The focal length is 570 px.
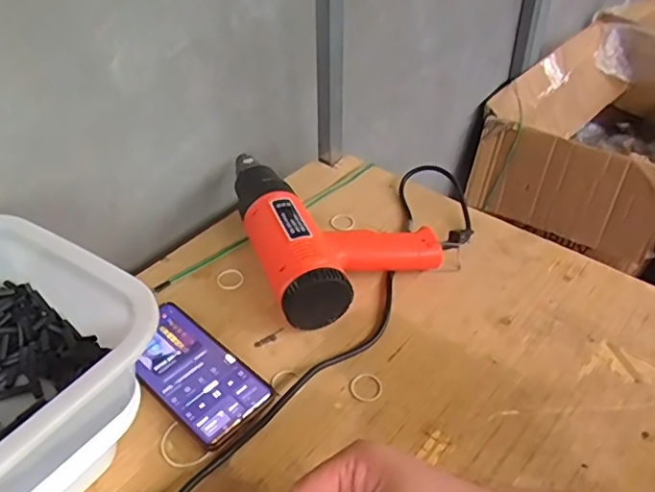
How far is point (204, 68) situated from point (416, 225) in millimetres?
319

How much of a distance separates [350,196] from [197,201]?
206 mm

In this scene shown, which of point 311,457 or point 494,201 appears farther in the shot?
point 494,201

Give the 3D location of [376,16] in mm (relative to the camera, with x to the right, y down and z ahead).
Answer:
(84, -390, 965)

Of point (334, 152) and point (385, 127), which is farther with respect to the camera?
point (385, 127)

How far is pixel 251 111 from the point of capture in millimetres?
778

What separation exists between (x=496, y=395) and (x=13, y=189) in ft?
1.654

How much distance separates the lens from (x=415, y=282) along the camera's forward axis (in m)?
0.616

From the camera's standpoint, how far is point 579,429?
482 millimetres

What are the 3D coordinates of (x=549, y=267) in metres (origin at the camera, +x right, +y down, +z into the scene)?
(0.251, 0.024, 0.639)

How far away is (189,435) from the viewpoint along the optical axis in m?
0.482

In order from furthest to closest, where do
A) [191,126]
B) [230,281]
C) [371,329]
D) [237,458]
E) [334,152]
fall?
[334,152], [191,126], [230,281], [371,329], [237,458]

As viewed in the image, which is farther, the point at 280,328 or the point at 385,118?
the point at 385,118

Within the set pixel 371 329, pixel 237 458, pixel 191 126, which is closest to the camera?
pixel 237 458

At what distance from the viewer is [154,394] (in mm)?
504

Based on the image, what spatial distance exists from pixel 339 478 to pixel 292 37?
0.624 metres

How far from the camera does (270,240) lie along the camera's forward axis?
58.8cm

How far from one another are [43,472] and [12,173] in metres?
0.327

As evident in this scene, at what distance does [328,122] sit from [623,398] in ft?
1.590

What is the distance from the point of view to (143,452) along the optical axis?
0.470 meters

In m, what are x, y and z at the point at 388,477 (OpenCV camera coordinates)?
(0.037, 0.138, 0.340)

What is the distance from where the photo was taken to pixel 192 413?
1.603 ft

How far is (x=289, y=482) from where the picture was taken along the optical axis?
1.498 ft
